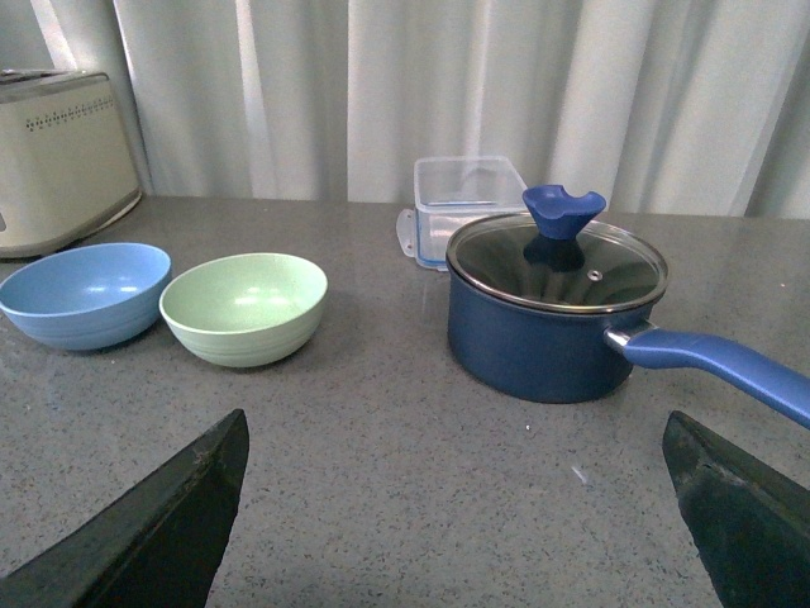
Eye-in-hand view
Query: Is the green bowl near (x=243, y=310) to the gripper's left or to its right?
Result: left
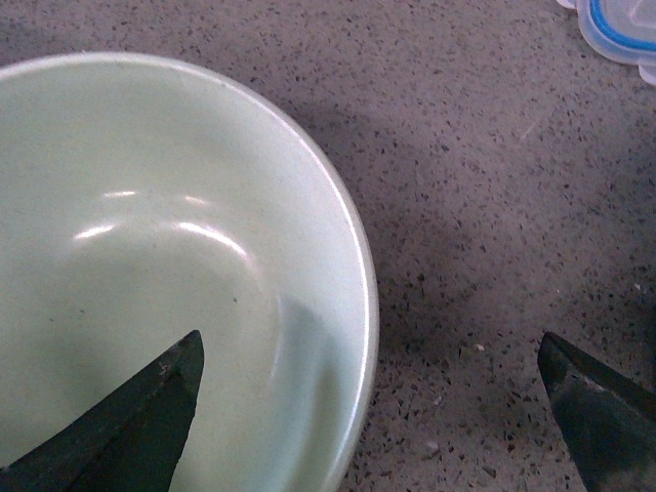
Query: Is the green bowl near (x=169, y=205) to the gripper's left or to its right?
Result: left
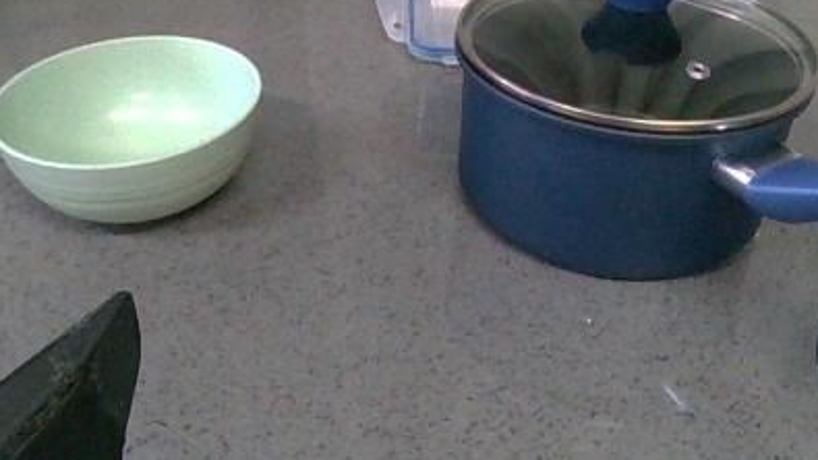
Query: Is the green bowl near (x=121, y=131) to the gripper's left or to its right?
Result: left
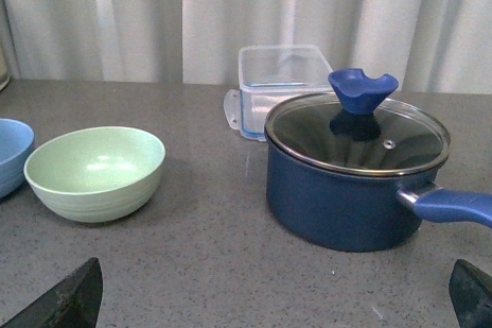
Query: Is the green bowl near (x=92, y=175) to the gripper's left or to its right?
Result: left
